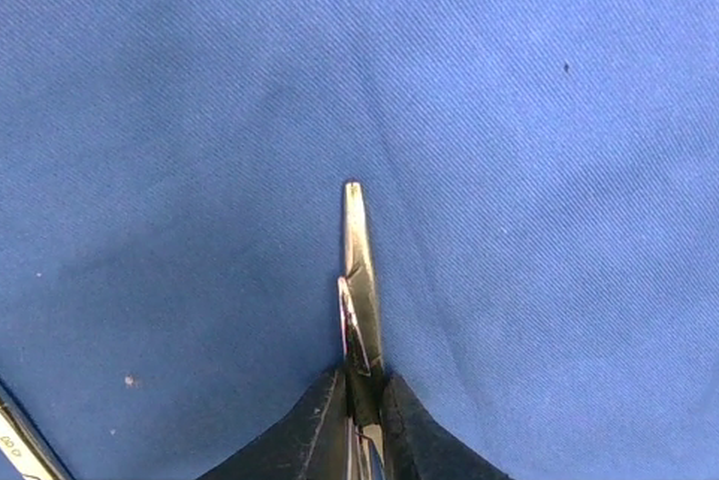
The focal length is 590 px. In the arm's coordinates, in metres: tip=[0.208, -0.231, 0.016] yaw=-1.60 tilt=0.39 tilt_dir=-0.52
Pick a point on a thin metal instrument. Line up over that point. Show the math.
Thin metal instrument: pixel (3, 420)
Where the gripper would land: (363, 383)
Error right in the image ≈ -0.083 m
Error up in the image ≈ 0.004 m
Image right, in the arm's axes = (cos(yaw), sin(yaw)) = (cos(-1.60), sin(-1.60)) = (-0.029, -1.000)
Image up, in the arm's axes = (-sin(yaw), cos(yaw)) = (1.000, -0.029)
Move = error right × image right + error up × image up = -0.083 × (-0.029, -1.000) + 0.004 × (1.000, -0.029) = (0.006, 0.083) m
Target = tip + move = (0.208, -0.231) + (0.006, 0.083) = (0.214, -0.148) m
Length of the move = √(0.006² + 0.083²) = 0.083 m
Already lined up (within 0.02 m)? 0.083 ≥ 0.02, so no
